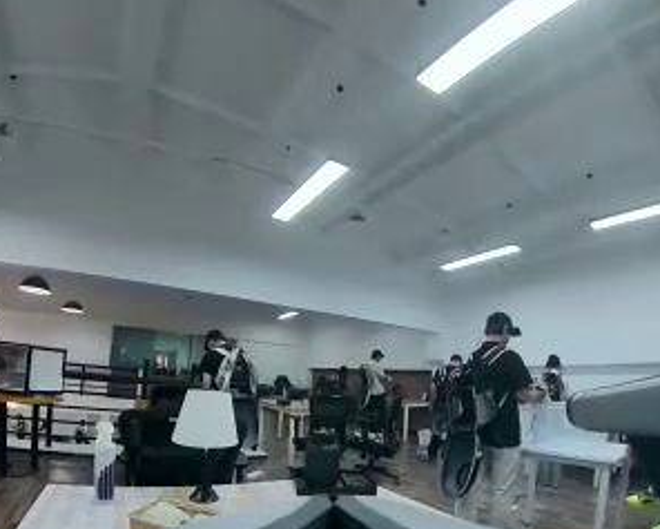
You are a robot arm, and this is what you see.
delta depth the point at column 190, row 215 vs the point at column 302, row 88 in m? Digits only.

1.20

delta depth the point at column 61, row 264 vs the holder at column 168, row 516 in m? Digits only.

2.70

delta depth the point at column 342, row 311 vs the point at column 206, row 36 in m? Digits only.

2.39

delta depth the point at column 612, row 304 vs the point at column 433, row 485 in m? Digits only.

0.62

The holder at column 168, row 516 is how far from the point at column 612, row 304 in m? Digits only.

5.25

